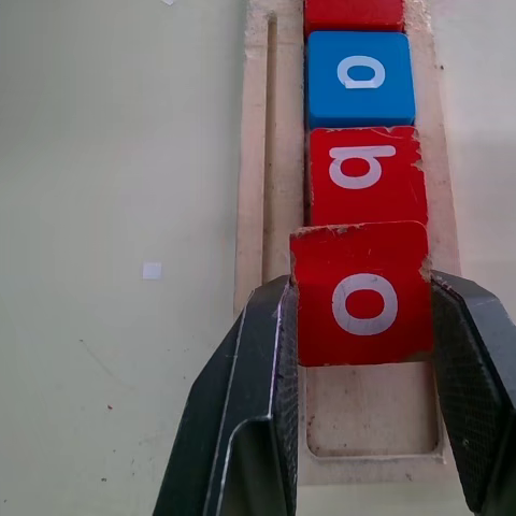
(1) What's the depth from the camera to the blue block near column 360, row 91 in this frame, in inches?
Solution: Somewhere near 4.7 inches.
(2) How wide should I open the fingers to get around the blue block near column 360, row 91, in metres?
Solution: 0.030 metres or so.
